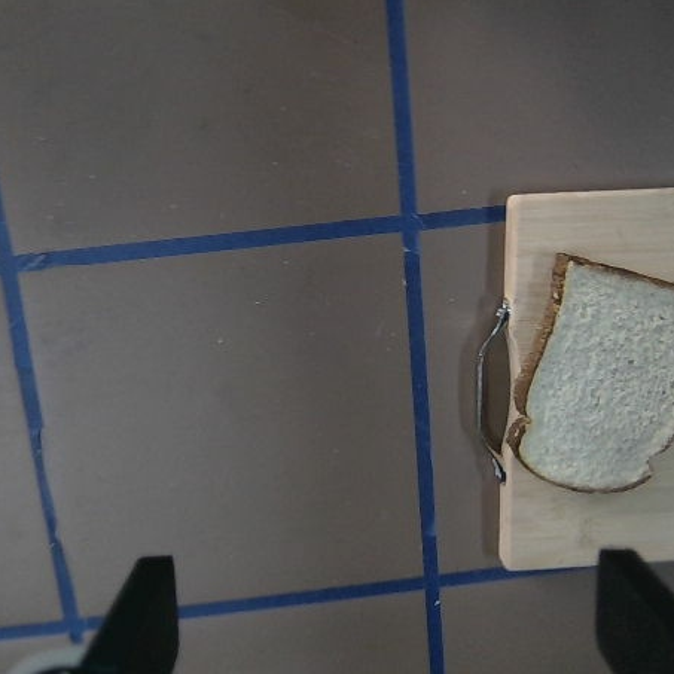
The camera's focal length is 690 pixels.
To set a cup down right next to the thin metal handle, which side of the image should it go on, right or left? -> Right.
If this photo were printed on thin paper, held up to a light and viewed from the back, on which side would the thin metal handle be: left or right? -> Left.
